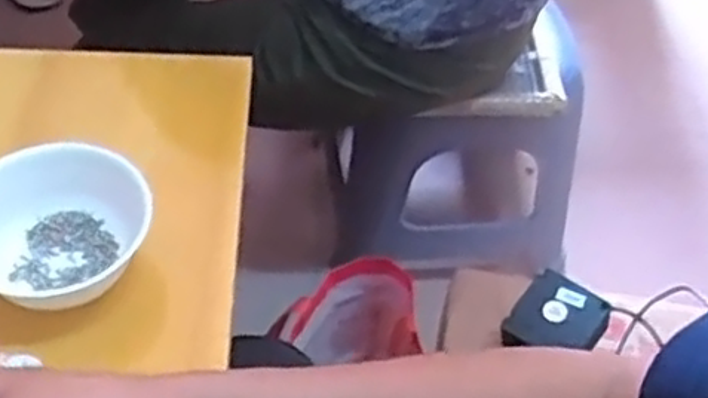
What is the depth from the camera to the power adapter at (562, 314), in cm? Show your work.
Edges: (503, 320), (609, 320)
Physical size parallel to the image plane ≈ 9.5 cm
Size in the image = 609 - 503 = 106 px
Focal length ≈ 930 px
Depth = focal length · physical size / size in the image = 930 · 9.5 / 106 = 83.3 cm
